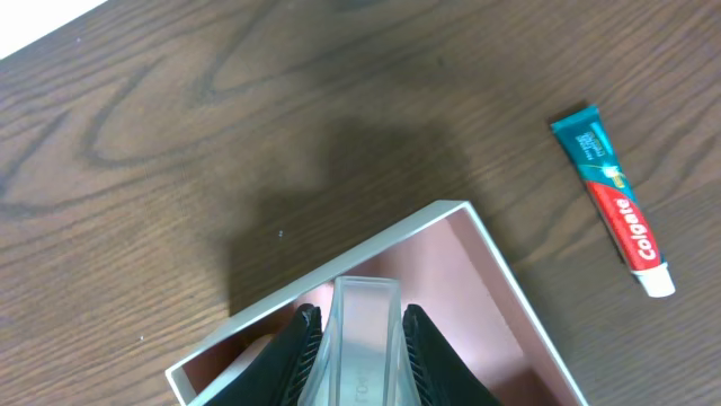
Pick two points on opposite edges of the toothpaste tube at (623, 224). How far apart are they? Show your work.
Physical size ≈ 14.5 cm
Endpoints: (573, 115), (656, 296)
Apparent size = sqrt((656 - 573)^2 + (296 - 115)^2) = 199 px
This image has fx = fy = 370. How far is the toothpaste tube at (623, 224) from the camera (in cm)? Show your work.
Depth = focal length * physical size / apparent size = 370 * 14.5 / 199 = 27.0 cm
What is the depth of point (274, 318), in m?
0.284
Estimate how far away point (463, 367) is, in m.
0.065
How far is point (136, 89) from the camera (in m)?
0.291
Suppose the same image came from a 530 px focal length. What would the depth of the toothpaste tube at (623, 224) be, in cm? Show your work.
Depth = focal length * physical size / apparent size = 530 * 14.5 / 199 = 38.6 cm
